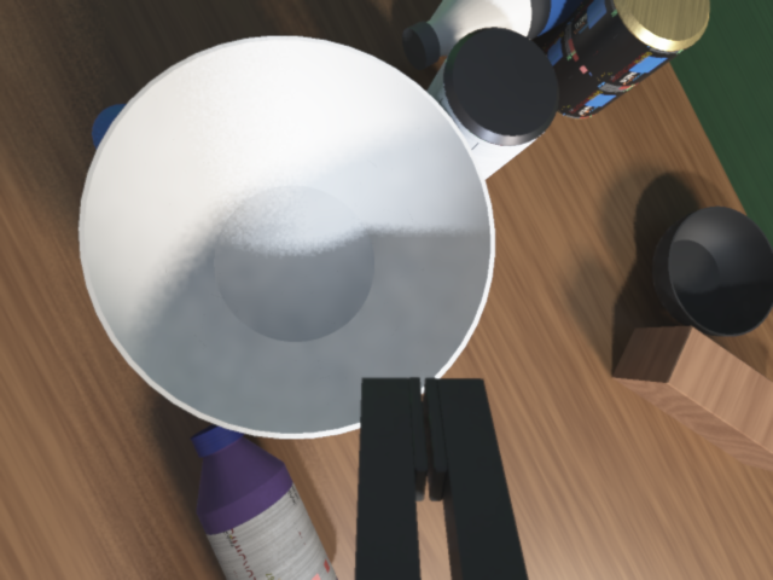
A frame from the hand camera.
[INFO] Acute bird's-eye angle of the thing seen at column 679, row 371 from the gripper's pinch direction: 30°
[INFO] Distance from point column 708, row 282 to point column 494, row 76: 29 cm
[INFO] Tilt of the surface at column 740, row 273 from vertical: 38°
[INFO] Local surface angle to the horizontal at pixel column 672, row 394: 89°
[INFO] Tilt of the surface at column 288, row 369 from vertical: 35°
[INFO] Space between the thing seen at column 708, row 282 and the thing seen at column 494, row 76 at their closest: 15 cm
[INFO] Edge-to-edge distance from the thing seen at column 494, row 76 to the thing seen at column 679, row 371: 18 cm
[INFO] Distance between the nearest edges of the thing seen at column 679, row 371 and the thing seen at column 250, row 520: 26 cm
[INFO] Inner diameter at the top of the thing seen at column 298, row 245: 21 cm
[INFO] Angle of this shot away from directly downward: 14°
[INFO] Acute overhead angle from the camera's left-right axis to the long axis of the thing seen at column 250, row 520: 64°
